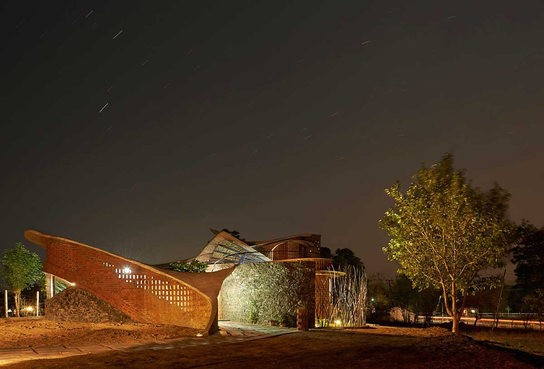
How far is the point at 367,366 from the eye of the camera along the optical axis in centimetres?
787

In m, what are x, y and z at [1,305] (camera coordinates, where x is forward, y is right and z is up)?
(24.64, -13.34, -5.97)

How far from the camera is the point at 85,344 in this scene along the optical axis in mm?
10852

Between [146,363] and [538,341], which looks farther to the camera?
[538,341]

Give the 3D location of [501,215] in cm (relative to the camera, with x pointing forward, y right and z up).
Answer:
(1240, 569, -78)

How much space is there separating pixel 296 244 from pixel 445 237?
36.7ft

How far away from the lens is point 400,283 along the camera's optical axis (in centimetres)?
3066

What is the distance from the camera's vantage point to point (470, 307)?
4181 cm

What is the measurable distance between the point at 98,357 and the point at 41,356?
3.63ft

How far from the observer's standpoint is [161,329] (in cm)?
1342

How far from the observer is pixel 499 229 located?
39.8ft

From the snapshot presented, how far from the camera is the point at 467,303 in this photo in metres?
41.5

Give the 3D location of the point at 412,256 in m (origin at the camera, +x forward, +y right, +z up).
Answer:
(13.15, 3.70, -1.88)

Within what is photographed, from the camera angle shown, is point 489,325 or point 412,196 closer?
point 412,196

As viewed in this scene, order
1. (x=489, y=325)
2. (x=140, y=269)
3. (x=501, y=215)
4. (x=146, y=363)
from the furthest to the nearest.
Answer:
(x=489, y=325)
(x=140, y=269)
(x=501, y=215)
(x=146, y=363)

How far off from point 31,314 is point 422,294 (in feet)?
65.5

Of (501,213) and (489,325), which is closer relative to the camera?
(501,213)

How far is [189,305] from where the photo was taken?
561 inches

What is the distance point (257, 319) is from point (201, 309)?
12.6 feet

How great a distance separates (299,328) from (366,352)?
582 cm

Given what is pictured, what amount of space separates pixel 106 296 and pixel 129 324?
1171mm

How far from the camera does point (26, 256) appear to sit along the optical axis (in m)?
23.8

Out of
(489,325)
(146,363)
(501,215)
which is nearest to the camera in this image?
(146,363)
